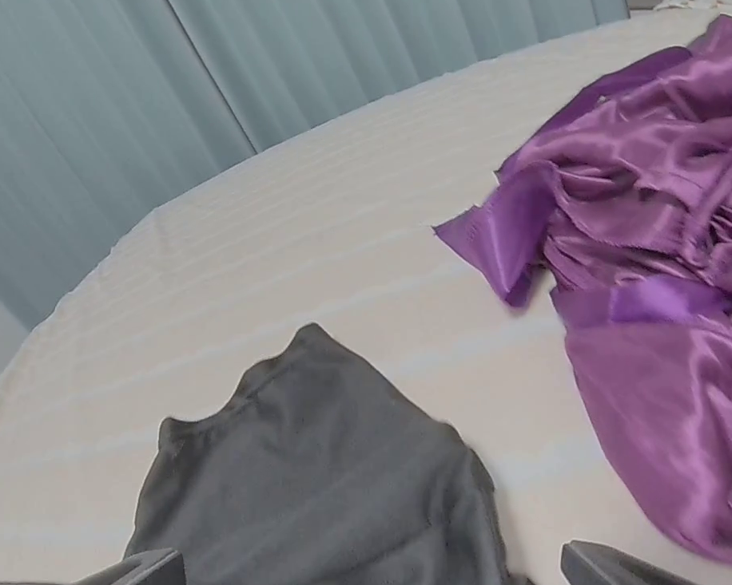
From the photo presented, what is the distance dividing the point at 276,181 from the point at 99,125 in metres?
1.129

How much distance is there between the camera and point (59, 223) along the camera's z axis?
157.4 cm

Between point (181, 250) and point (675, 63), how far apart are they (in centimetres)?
64.9

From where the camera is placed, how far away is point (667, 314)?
134 mm

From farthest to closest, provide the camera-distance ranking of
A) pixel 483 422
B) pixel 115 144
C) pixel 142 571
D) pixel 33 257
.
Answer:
1. pixel 33 257
2. pixel 115 144
3. pixel 483 422
4. pixel 142 571

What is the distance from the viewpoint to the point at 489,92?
0.650 m

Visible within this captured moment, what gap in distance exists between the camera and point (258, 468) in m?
0.193

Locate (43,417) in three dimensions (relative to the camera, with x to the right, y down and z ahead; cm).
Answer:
(-36.4, 13.0, 37.7)

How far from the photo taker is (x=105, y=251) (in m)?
1.646

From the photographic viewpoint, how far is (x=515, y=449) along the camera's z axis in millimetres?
155

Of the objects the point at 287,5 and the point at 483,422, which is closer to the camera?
the point at 483,422

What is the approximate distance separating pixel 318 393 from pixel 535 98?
0.520m

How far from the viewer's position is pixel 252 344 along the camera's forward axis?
0.302 metres

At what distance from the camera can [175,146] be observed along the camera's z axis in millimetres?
1386

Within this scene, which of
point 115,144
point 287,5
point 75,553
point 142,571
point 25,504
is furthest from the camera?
point 115,144

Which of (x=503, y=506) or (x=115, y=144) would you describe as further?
(x=115, y=144)

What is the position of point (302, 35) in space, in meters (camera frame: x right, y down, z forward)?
(-0.191, -0.799, 1.186)

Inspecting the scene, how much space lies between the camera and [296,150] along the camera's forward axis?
35.67 inches

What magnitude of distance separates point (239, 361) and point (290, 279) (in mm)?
98

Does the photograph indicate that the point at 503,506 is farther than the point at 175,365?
No

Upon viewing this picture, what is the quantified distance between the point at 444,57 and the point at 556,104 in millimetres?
894

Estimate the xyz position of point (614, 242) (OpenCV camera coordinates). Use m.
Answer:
(0.103, -0.023, 0.158)

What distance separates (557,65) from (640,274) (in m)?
0.686
